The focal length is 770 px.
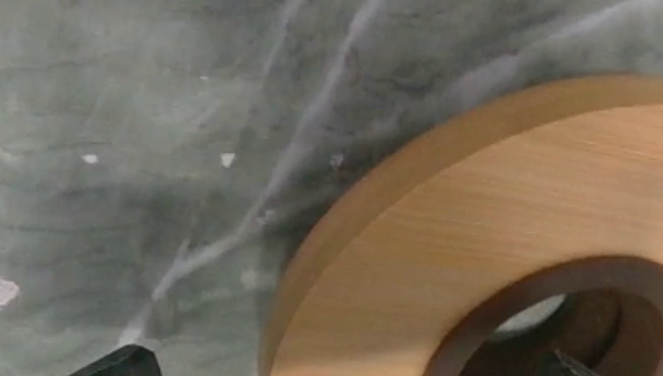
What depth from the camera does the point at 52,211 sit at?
138 mm

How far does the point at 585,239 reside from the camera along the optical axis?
13.3cm

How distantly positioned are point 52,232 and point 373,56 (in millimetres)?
65

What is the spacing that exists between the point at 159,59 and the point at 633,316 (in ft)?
0.346

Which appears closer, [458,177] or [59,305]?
[458,177]

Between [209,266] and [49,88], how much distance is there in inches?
1.77

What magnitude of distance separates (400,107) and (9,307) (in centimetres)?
8.2

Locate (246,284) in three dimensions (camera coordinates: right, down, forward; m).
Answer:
(-0.017, 0.020, 0.156)

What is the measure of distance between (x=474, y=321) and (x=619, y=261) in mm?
29

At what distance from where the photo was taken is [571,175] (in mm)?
125

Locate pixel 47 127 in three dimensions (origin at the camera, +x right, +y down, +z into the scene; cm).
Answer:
(-4.6, -0.9, 13.0)

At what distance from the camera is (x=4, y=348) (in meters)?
0.152

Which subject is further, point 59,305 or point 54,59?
point 59,305

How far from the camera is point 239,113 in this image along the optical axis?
13.5cm

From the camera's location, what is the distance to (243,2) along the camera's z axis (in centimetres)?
12.6

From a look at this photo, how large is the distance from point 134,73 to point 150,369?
55 millimetres

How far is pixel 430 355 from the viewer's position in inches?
5.57

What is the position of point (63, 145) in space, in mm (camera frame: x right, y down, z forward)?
(-44, -7, 132)

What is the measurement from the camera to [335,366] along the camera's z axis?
0.138 meters

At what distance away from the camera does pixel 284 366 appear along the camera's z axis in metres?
0.136
